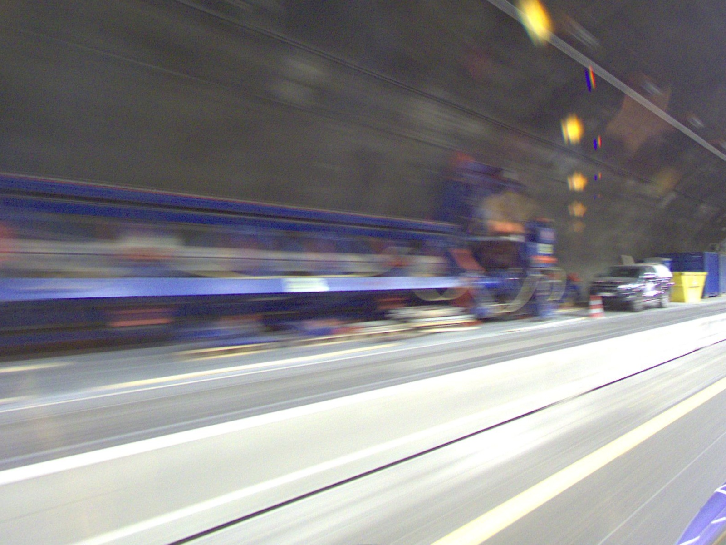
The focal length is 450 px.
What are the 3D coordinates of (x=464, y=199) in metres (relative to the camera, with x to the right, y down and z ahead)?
(3.14, -2.16, 13.81)

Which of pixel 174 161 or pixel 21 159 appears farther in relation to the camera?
pixel 174 161

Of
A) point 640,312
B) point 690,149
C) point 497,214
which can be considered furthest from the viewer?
point 690,149

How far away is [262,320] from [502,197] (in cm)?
836

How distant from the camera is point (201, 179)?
984cm

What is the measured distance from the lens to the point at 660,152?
64.5 feet

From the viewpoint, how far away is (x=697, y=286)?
75.4 feet

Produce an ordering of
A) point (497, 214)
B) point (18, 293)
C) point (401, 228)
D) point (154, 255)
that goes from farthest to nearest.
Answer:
point (497, 214) → point (401, 228) → point (154, 255) → point (18, 293)

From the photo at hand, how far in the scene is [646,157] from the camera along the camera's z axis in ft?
64.2

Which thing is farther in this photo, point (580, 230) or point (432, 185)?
point (580, 230)

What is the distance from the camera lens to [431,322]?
430 inches

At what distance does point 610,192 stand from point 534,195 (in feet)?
19.1

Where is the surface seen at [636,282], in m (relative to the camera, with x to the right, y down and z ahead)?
(10.24, 0.35, 16.70)

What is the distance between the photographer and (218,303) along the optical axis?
8927 mm

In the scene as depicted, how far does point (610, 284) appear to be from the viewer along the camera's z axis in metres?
16.9

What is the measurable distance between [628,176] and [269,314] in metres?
17.7

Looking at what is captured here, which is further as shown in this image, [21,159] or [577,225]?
[577,225]

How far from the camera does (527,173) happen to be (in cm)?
1625

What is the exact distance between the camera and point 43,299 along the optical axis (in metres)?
6.25

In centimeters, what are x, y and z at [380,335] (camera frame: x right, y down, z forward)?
(41, 136, 1009)

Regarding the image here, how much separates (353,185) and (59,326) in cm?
737

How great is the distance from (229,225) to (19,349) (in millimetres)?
4100

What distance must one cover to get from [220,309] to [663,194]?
24498 millimetres
